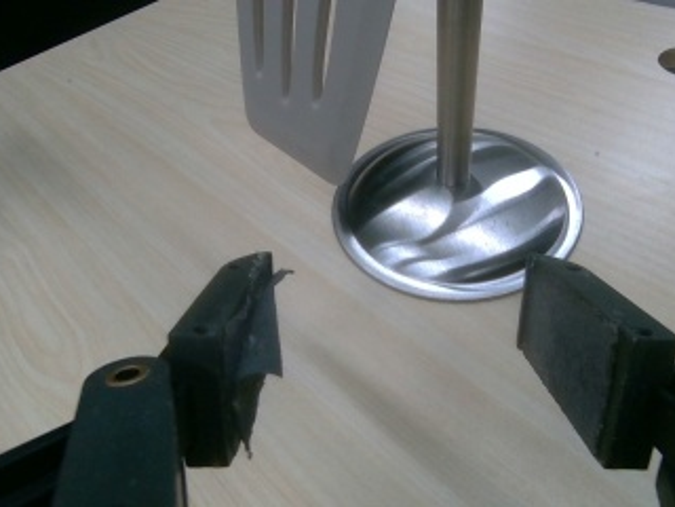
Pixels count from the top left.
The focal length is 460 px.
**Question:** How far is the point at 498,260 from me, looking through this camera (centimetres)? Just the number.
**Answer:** 24.8

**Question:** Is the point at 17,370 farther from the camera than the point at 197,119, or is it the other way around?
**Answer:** point at 197,119

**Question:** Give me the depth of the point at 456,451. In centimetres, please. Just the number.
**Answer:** 19.3

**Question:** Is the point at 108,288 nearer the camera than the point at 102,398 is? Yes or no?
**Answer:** No

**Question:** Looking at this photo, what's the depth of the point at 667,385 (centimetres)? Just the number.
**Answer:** 6.8

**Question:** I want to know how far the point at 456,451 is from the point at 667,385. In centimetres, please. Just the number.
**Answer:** 14.1

